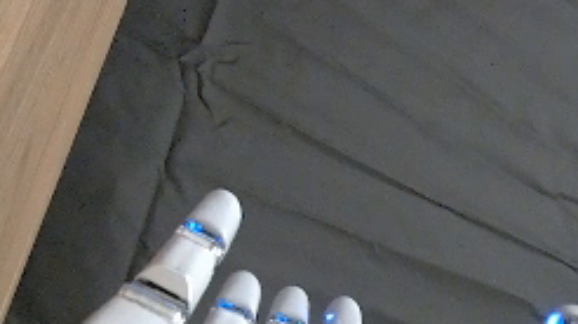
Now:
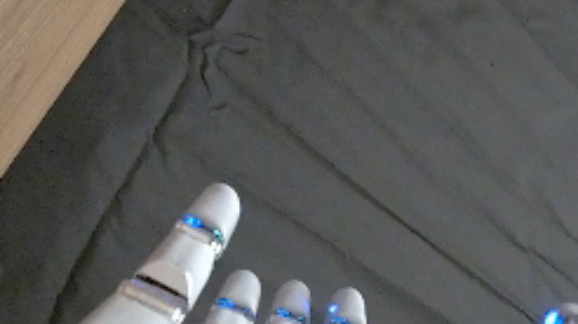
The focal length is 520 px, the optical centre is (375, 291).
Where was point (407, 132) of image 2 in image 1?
[414, 103]
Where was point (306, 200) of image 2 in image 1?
[324, 198]
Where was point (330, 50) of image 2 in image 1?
[321, 36]
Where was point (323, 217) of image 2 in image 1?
[343, 210]
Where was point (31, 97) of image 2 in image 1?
[42, 169]
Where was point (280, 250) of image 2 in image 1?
[308, 253]
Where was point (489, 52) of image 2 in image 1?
out of view
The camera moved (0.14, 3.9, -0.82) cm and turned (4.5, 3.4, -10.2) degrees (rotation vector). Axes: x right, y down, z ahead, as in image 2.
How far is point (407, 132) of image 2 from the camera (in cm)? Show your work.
In image 1: (414, 103)
Lens distortion: small, but non-square pixels can throw off triangulation
Depth by eye ≈ 80.8 cm
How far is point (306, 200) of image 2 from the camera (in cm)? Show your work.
In image 1: (324, 198)
Lens distortion: small, but non-square pixels can throw off triangulation
Depth by eye ≈ 70.9 cm
